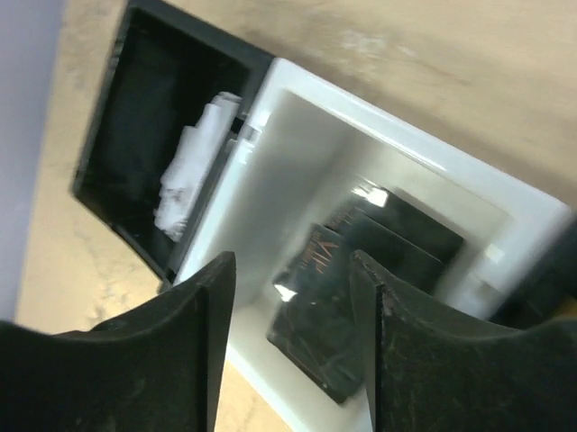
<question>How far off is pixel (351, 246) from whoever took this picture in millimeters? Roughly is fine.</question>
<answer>195 mm</answer>
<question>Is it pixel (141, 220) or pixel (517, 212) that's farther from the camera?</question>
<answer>pixel (141, 220)</answer>
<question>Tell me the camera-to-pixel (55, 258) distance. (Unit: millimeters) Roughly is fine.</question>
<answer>422 mm</answer>
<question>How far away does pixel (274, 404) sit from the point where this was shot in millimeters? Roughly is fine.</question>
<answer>202 mm</answer>
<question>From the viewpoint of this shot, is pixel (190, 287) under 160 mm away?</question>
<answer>yes</answer>
